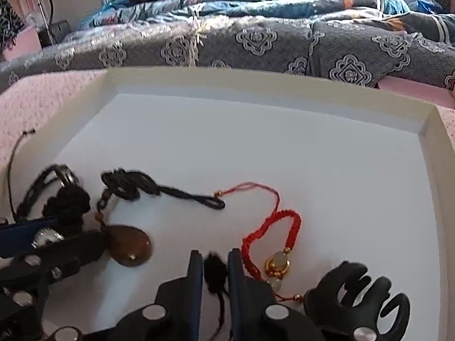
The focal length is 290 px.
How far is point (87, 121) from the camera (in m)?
0.277
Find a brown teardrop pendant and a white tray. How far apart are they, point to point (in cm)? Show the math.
Brown teardrop pendant: at (131, 246), depth ≈ 16.0 cm
White tray: at (444, 203), depth ≈ 14.6 cm
Gap in the image plane ≈ 20.5 cm
Depth gap = 16.0 − 14.6 = 1.4 cm
Total distance = √(gap in the image plane² + depth gap²) = √(20.5² + 1.4²) = 20.5 cm
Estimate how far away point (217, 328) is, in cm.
12.9
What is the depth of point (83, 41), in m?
0.713
